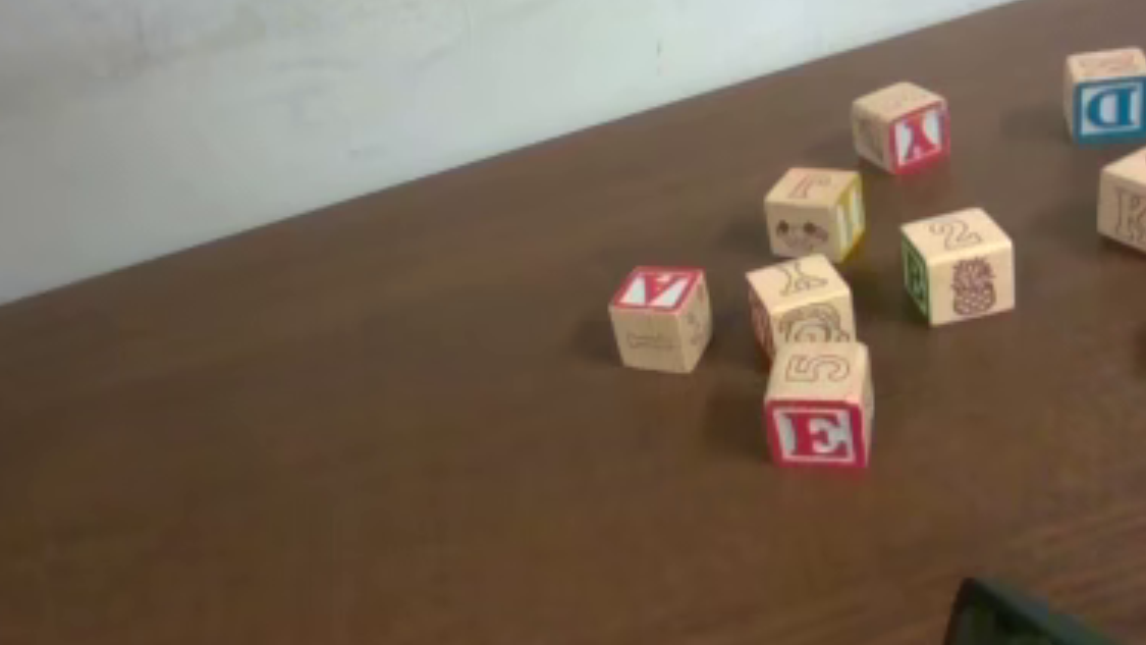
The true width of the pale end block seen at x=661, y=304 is 3.9 centimetres.
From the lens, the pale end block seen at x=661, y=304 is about 38.5 centimetres away.
